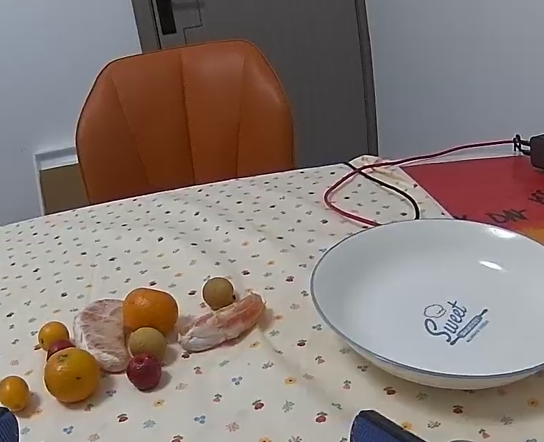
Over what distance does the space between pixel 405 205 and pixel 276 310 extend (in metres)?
0.239

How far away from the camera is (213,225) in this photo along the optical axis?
1.891ft

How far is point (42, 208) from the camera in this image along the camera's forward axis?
203.7 centimetres

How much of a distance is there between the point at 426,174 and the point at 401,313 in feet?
1.103

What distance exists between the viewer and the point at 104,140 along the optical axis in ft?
3.620

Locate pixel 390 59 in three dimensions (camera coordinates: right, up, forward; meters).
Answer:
(0.455, 0.605, 1.853)

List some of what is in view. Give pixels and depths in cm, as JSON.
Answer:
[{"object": "white plate", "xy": [515, 275], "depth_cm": 39.4}]

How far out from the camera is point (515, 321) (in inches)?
14.08

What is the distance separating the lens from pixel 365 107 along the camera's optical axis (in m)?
2.143

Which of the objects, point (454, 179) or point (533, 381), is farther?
point (454, 179)

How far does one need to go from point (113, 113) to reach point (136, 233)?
2.073ft

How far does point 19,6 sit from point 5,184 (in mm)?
753

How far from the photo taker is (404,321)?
37.9 cm

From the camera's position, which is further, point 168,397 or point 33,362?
point 33,362

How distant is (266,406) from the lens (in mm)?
315

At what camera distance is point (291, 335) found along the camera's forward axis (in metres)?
0.383

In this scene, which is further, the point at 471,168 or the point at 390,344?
the point at 471,168

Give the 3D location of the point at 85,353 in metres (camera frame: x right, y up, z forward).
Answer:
(-0.128, -0.091, 0.336)
